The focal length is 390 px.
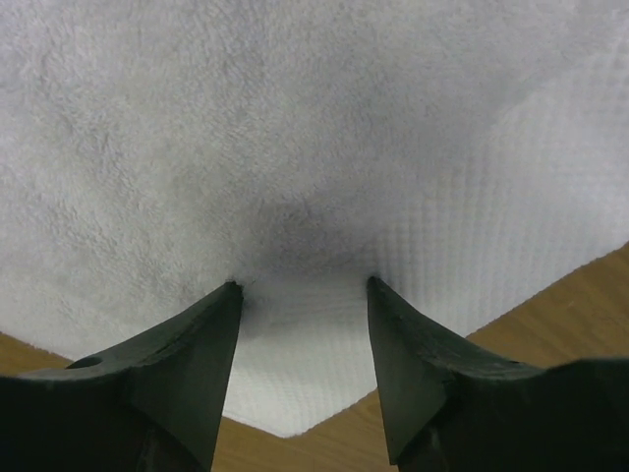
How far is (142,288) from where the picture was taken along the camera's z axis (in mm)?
147

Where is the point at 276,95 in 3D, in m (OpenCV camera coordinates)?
(-0.011, -0.038, 0.104)

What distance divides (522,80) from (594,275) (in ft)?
0.305

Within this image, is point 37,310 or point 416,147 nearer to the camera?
point 416,147

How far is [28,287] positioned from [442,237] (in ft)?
0.506

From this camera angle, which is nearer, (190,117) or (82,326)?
(190,117)

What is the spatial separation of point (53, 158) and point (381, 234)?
10.5 cm

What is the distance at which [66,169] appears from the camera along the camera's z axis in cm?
11.5

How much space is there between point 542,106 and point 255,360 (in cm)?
14.8

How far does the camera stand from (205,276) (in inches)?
5.70

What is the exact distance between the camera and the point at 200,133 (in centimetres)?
11.0

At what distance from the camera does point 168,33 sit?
0.094 meters

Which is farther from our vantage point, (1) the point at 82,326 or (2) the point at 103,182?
(1) the point at 82,326

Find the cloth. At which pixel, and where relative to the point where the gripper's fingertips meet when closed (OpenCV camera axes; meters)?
(296, 147), offset (-0.001, -0.046, -0.035)

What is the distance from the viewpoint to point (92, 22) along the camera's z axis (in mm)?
92

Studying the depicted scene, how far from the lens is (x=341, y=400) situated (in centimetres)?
20.3

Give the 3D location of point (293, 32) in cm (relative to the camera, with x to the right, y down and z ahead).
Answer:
(-0.6, -5.1, 9.5)

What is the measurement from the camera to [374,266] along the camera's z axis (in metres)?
0.145
